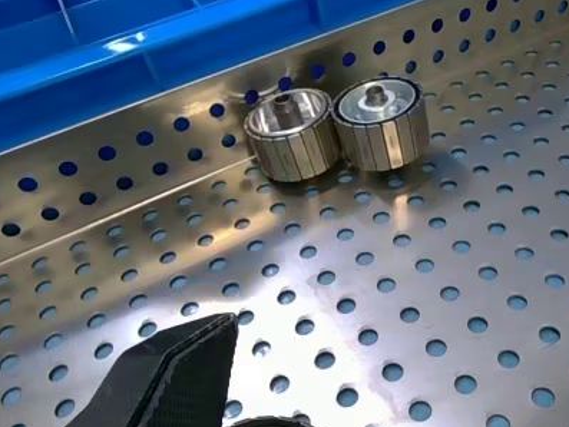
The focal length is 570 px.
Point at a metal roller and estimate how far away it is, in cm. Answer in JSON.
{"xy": [381, 119], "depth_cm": 21.6}
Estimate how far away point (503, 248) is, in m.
0.194
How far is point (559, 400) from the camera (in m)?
0.153
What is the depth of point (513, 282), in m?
0.182
